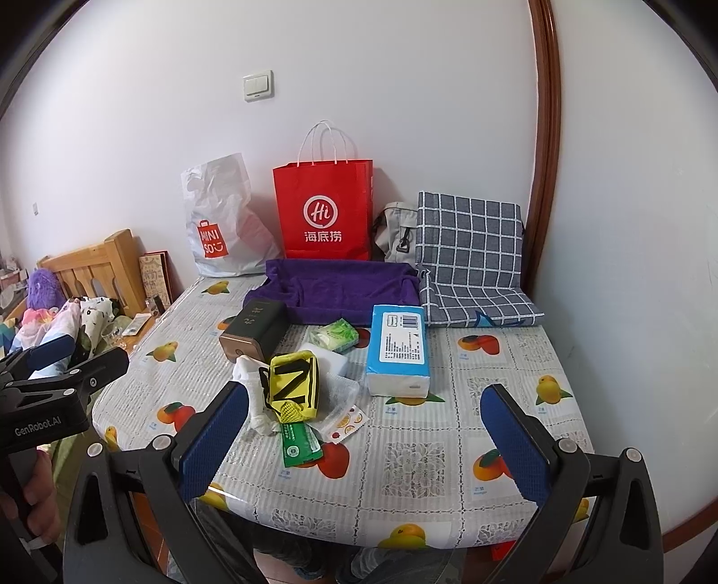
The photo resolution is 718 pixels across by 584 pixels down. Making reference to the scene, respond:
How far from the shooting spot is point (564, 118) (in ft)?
1.539

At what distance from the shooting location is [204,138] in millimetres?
633

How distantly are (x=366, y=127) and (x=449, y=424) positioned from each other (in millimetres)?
703

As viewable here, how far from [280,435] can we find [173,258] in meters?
0.897

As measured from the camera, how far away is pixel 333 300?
1.956 feet

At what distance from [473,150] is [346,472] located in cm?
78.2

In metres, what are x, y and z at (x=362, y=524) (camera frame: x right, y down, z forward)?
(-0.003, 0.250, 0.245)

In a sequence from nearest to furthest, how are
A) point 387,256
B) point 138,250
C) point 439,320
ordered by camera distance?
point 439,320, point 387,256, point 138,250

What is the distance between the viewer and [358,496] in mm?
275

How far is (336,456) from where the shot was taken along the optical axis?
322 mm

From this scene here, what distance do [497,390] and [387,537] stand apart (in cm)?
26.8

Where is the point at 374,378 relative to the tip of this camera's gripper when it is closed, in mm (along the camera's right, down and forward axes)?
(12, 66, 249)

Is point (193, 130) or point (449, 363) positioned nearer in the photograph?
point (449, 363)

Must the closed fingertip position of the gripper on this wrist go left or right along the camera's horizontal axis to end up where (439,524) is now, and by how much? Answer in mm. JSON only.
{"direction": "right", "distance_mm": 85}

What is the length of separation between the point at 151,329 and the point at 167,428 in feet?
1.003

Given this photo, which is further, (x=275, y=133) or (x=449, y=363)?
(x=275, y=133)

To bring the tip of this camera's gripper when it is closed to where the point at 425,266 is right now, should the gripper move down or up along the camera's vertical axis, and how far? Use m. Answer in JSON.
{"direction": "up", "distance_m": 0.125}

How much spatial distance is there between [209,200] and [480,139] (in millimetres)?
719

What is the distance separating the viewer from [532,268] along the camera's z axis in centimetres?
74.4

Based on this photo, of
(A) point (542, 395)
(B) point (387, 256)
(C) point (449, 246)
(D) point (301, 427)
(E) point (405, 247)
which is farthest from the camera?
(B) point (387, 256)

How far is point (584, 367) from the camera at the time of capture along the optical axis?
0.489 meters

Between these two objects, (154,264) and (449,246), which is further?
(154,264)

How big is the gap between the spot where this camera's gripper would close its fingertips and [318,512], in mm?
247

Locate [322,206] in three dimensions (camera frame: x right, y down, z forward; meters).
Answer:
(-0.102, -0.240, 0.635)

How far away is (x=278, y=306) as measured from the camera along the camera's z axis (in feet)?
1.601

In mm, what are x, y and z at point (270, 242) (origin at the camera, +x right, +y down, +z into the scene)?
(-255, -170, 706)

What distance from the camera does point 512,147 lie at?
608mm
